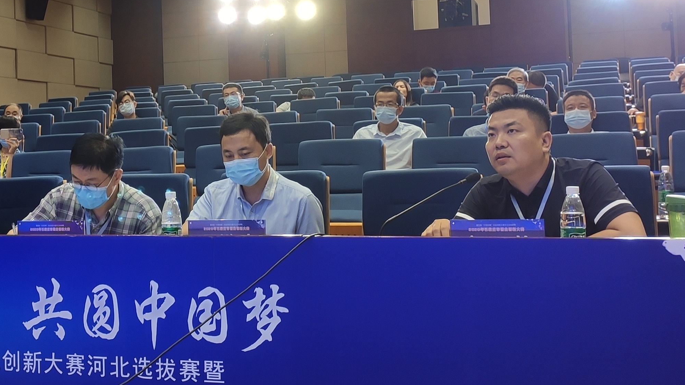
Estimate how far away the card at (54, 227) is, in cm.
332.8
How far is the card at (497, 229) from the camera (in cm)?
286.2
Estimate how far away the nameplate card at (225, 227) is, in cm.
315.3
